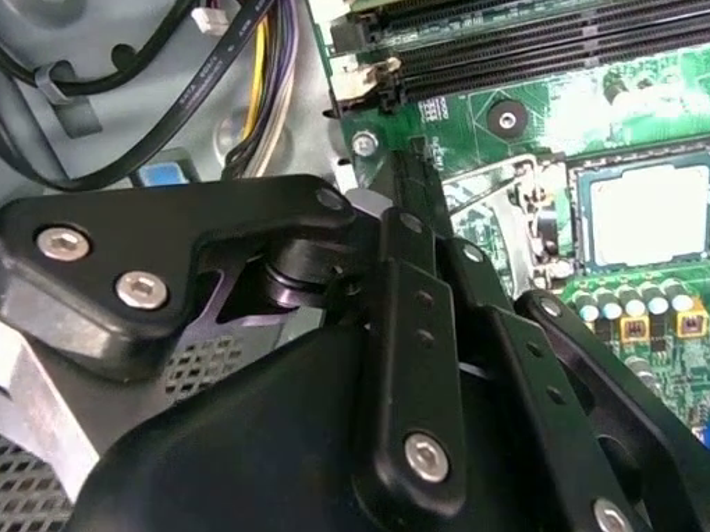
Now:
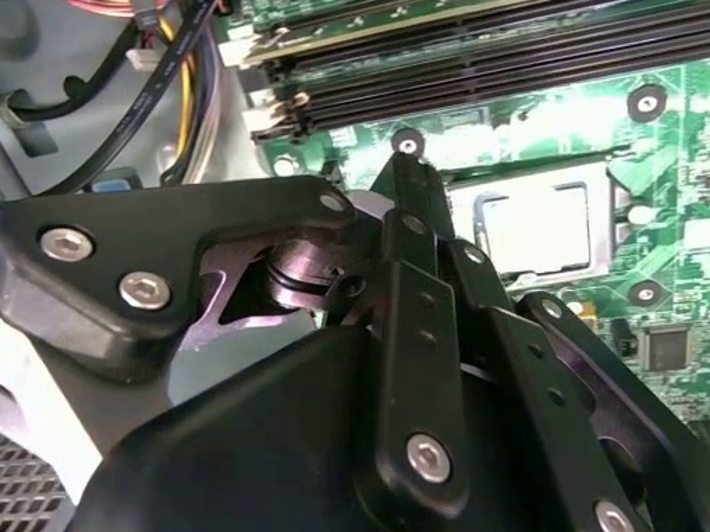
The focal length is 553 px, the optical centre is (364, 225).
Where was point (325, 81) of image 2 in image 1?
[418, 44]
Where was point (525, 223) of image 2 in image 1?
[636, 207]
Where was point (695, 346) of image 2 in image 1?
out of view
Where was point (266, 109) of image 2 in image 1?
[356, 74]
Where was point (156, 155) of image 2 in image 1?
[213, 134]
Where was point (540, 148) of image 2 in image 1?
[660, 121]
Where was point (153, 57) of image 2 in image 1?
[220, 18]
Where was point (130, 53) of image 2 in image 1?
[195, 13]
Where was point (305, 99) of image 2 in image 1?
[397, 64]
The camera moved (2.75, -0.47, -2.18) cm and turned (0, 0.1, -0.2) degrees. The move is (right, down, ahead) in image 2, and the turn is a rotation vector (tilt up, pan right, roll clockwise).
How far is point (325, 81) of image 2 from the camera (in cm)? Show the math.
In image 1: (418, 44)
Lens distortion: small
Corrected for the turn = (418, 44) rotated by (0, -0.1, 0.2) degrees = (418, 44)
Parallax in x = 418 - 325 = 93 px
Pixels from centre = 418 - 364 = 54 px
Depth = (focal length * move right - pixels from centre * move ahead) / parallax = (553 * 2.75 - 54 * (-2.18)) / 93 = (1520.75 - (-117.72)) / 93 = 1638.47 / 93 = 17.6 cm
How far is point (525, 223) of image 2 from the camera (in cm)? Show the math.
In image 1: (636, 207)
Lens distortion: small
Corrected for the turn = (636, 207) rotated by (0, -0.1, 0.2) degrees = (635, 208)
Parallax in x = 635 - 525 = 110 px
Pixels from centre = 635 - 364 = 271 px
Depth = (focal length * move right - pixels from centre * move ahead) / parallax = (553 * 2.75 - 271 * (-2.18)) / 110 = (1520.75 - (-590.78)) / 110 = 2111.53 / 110 = 19.2 cm
